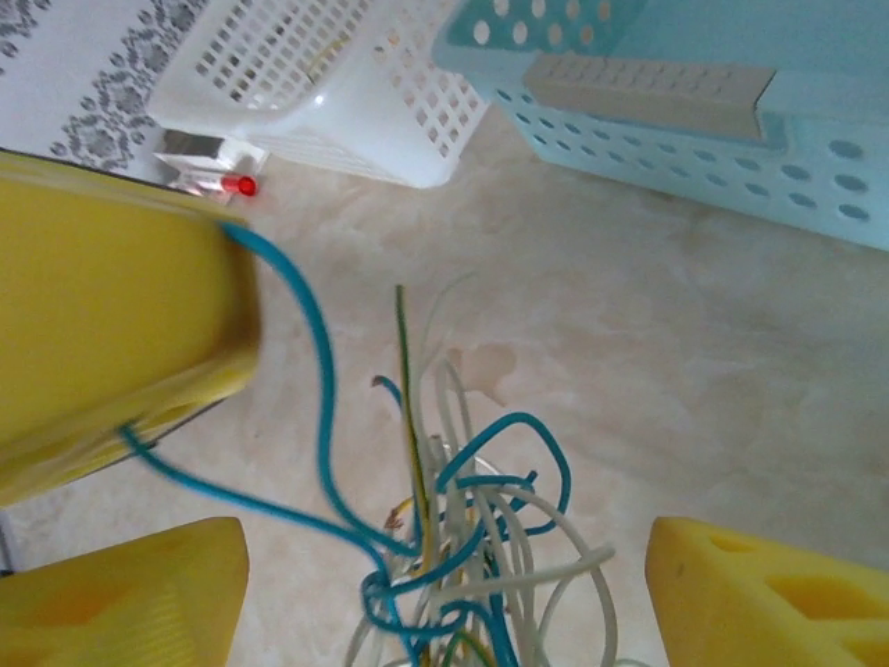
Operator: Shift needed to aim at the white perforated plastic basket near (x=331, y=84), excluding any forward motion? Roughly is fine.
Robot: Left by 5 cm / up by 7 cm
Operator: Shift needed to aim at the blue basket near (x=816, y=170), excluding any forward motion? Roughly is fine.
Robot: Right by 10 cm / up by 5 cm
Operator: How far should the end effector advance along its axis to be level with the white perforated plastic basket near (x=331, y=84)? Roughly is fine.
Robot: 17 cm
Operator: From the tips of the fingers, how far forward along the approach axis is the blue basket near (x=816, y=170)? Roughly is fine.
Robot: 9 cm
